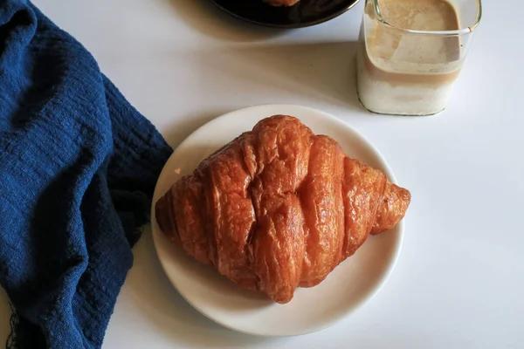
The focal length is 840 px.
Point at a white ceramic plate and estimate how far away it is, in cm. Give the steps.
Position in the image: (305, 300)
Edges: (202, 127), (329, 325)
Apparent size = sqrt((329 - 202)^2 + (325 - 127)^2) = 235 px
Physical size ≈ 15.3 cm
Distance from the camera = focal length * physical size / apparent size = 840 * 15.3 / 235 = 54.7 cm
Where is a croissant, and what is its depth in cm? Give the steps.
Position in the image: (278, 208)
Edges: (157, 220), (409, 195)
Apparent size = sqrt((409 - 157)^2 + (220 - 195)^2) = 253 px
Physical size ≈ 15.7 cm
Distance from the camera = focal length * physical size / apparent size = 840 * 15.7 / 253 = 52.1 cm
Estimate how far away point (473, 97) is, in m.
0.637
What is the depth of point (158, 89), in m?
0.640
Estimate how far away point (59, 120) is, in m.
0.531
